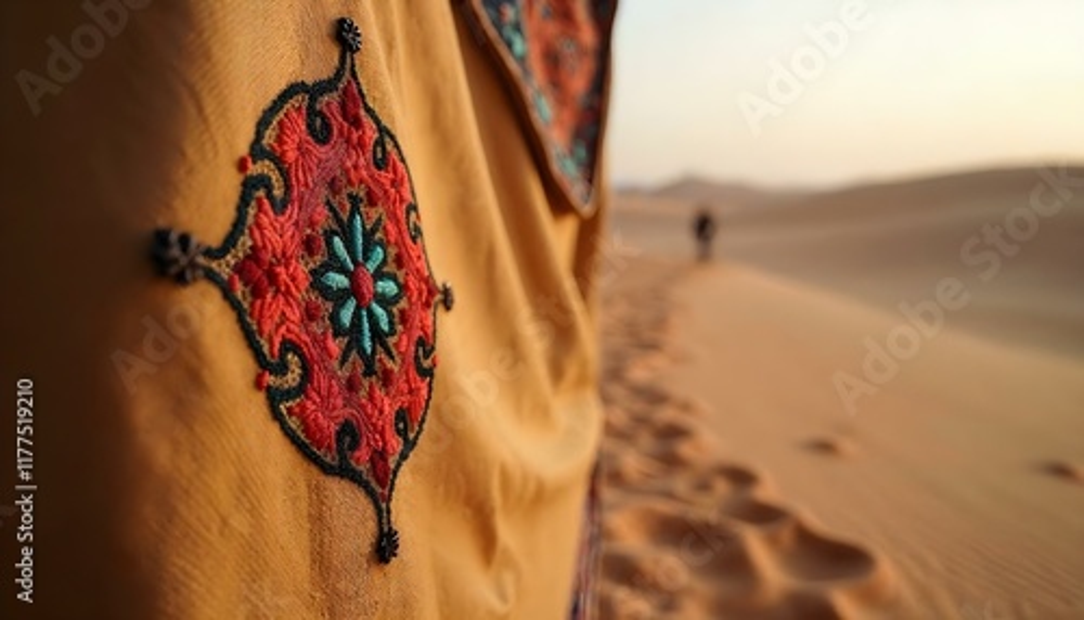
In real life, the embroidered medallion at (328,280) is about twenty centimetres long.
